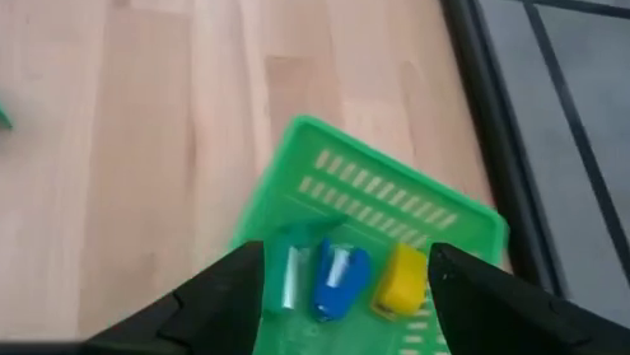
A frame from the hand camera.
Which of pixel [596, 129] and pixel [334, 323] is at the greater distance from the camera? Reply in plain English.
Pixel [596, 129] is further.

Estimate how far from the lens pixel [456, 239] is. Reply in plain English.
Roughly 20.7 centimetres.

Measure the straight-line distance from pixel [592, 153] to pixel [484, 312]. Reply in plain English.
Approximately 159.0 centimetres.

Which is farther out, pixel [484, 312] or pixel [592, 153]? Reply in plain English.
Pixel [592, 153] lies farther out.

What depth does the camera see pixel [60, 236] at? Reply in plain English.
It's 19.1 centimetres away.

